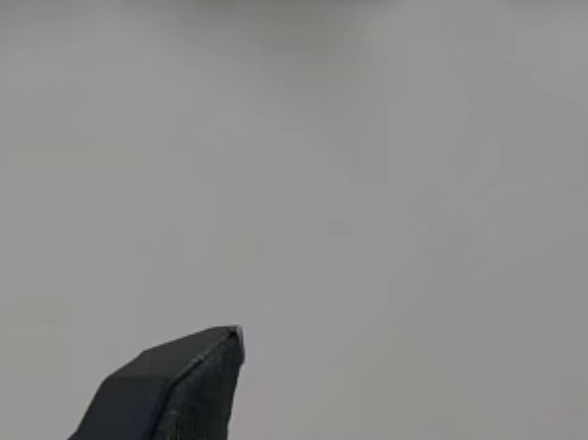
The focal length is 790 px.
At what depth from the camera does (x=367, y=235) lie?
8.61 inches

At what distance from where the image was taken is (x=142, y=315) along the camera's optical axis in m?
0.201

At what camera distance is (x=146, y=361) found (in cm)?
8.6

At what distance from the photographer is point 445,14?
0.966ft

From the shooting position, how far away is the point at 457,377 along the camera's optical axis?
0.189m

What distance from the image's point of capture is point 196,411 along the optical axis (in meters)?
0.082

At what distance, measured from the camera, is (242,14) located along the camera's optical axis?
286 mm

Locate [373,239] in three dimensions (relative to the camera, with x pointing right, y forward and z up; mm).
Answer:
(22, 218, -6)

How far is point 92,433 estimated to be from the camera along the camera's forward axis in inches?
2.83

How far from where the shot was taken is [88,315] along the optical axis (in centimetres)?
20.0
